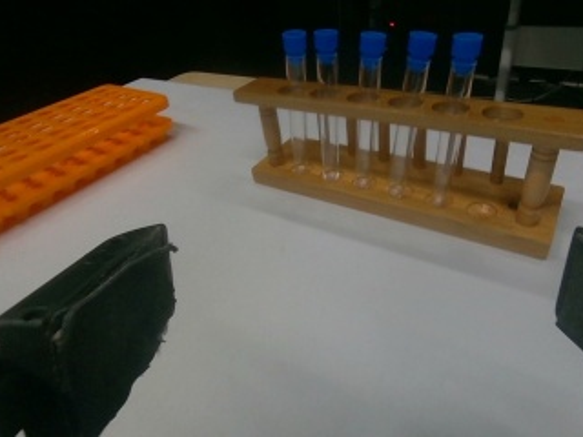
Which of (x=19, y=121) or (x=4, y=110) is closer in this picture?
(x=19, y=121)

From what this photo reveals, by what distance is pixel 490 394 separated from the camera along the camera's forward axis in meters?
0.180

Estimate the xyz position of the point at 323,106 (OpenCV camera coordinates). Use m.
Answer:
(0.023, -0.078, 0.274)

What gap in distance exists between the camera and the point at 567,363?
18.5 cm

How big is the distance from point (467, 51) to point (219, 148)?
0.281 m

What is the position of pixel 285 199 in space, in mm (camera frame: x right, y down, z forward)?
(-5, -16, 338)

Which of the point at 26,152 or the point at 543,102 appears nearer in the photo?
the point at 26,152

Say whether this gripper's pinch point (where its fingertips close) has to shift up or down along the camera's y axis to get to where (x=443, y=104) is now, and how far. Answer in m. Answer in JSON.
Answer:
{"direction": "up", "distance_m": 0.079}

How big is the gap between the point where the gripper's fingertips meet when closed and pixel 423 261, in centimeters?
16.1

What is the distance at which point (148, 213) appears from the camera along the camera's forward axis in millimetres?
352

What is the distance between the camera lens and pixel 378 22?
76.67 inches

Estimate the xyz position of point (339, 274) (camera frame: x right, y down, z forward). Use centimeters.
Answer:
(3.2, 3.6, 25.9)

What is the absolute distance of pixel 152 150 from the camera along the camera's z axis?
453 millimetres

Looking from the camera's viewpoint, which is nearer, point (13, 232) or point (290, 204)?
point (290, 204)

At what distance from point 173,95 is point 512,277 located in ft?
1.704

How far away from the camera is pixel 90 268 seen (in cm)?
7.2

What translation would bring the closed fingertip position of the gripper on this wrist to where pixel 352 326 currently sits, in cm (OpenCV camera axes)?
(1.7, 5.6, 11.4)

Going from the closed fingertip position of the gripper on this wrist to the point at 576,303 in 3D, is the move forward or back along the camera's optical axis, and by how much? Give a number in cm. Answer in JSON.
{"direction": "back", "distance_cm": 3.5}

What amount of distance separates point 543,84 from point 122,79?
1870 mm

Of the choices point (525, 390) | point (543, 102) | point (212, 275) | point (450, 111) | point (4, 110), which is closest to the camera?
point (525, 390)

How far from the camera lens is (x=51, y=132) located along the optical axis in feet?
1.331

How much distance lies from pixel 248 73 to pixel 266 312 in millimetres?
1580

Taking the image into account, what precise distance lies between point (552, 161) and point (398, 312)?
124 millimetres

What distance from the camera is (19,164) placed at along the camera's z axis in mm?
356

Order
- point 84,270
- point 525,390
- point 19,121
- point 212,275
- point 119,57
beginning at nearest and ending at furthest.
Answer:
point 84,270 < point 525,390 < point 212,275 < point 19,121 < point 119,57

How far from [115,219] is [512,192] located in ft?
1.053

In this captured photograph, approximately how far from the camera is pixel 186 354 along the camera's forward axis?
9.08 inches
